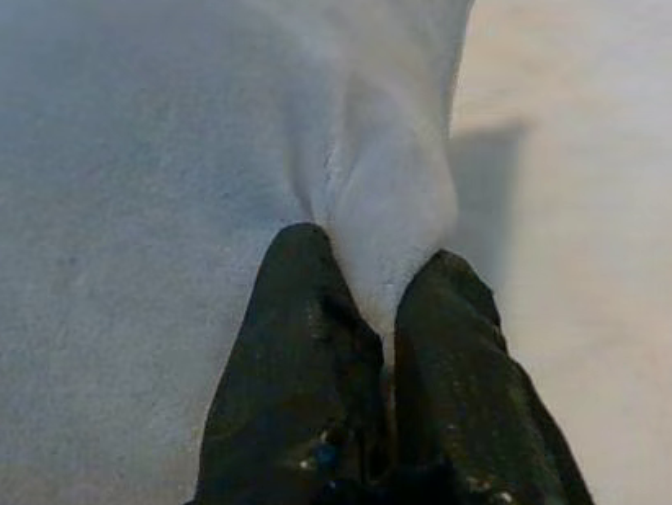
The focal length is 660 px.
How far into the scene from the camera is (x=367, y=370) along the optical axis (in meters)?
0.072

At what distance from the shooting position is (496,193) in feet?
1.175

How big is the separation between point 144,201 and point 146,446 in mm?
39

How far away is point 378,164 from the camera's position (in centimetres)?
10.1

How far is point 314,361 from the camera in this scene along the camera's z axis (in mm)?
67

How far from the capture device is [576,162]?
0.356 meters

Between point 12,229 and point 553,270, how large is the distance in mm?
254

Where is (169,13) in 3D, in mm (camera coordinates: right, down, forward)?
(-31, -44, 121)

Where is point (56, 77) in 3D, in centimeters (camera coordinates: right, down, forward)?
(-4.8, -3.0, 11.2)

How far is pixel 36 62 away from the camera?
11.3 cm

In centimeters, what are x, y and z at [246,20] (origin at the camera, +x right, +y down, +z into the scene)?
(-1.7, -4.3, 12.1)

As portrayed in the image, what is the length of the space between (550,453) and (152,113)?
0.081 m

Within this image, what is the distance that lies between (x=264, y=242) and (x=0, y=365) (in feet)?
0.129

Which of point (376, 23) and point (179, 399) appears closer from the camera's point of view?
point (179, 399)

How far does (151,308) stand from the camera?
94mm

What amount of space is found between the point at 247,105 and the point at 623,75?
1.162 ft

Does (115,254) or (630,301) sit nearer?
(115,254)

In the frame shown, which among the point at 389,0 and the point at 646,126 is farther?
the point at 646,126

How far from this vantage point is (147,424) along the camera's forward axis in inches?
3.31

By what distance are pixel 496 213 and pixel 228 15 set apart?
0.812 feet

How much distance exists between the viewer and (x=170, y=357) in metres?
0.090

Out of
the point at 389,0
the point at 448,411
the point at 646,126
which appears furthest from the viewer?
the point at 646,126

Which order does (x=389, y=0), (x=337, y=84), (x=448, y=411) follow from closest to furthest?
(x=448, y=411) < (x=337, y=84) < (x=389, y=0)
